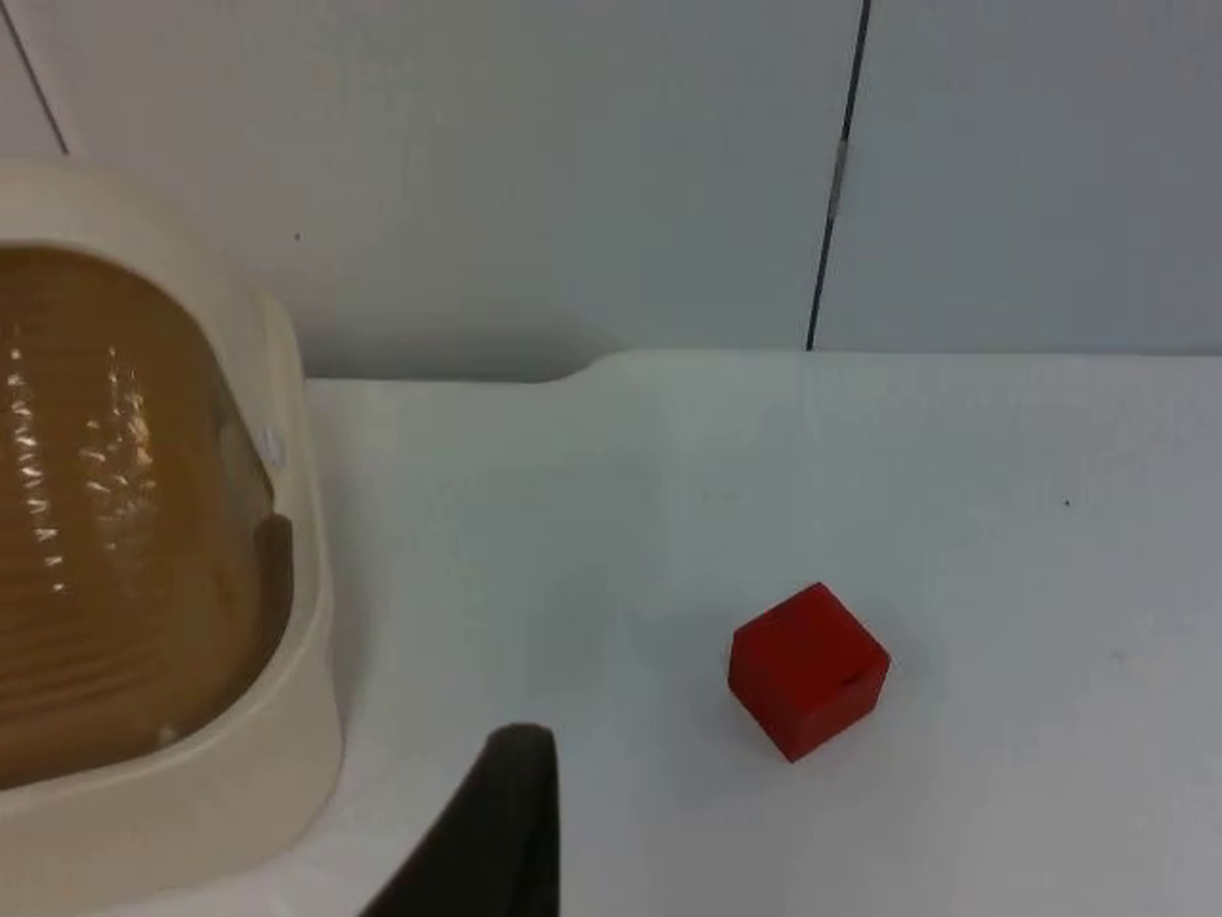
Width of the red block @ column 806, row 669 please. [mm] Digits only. 68
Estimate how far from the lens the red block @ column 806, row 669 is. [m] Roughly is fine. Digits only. 0.51
